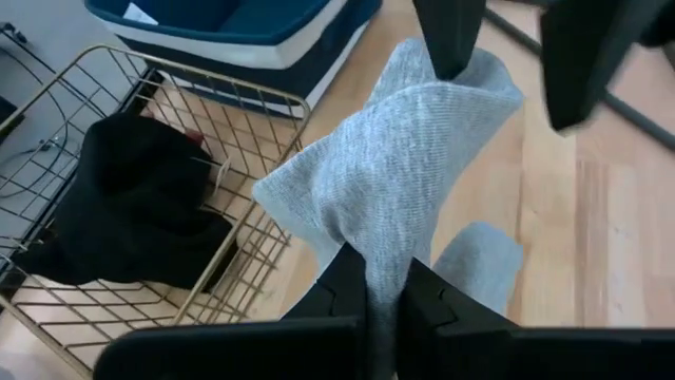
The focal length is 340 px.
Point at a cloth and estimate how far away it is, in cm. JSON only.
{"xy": [137, 233], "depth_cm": 27.0}
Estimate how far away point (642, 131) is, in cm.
32.2
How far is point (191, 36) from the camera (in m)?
0.311
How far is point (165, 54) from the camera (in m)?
0.368
